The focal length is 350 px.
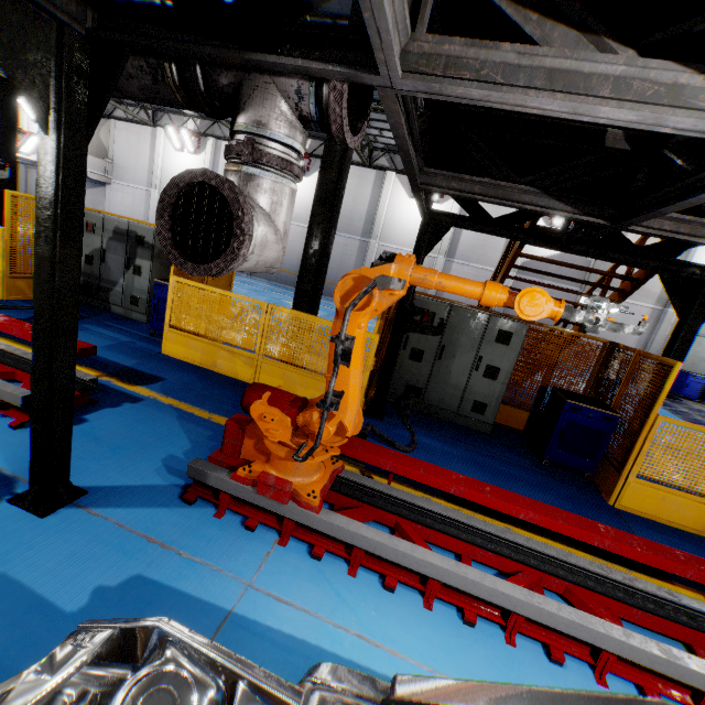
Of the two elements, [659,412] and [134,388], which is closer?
[134,388]

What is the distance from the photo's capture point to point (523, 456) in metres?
6.15

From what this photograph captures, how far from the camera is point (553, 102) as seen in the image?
5.41 ft

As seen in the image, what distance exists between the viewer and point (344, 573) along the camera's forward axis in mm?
2957

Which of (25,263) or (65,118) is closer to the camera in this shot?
(65,118)

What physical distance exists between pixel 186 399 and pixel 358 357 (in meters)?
3.60

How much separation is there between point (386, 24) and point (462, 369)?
5835 mm

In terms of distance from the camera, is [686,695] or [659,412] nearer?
[686,695]

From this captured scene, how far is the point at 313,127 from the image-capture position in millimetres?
2262

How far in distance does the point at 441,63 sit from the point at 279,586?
351 cm

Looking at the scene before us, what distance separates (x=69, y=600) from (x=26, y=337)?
3929 millimetres

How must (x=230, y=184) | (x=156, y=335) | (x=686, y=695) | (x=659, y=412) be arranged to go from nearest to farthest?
(x=230, y=184) < (x=686, y=695) < (x=156, y=335) < (x=659, y=412)

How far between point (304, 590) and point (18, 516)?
90.8 inches

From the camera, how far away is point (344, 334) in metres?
2.59

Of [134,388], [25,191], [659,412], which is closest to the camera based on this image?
[134,388]

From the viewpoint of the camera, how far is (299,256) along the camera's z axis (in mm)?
22688

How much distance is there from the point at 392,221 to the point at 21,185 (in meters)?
29.2

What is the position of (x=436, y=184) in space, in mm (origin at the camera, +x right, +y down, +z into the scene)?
(889, -1772, 3719)

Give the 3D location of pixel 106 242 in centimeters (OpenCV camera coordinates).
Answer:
(-572, -255, 819)

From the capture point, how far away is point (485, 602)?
112 inches

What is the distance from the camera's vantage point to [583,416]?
566 cm

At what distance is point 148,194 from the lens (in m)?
24.7

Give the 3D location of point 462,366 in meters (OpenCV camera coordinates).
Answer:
(2.07, 0.26, 6.65)
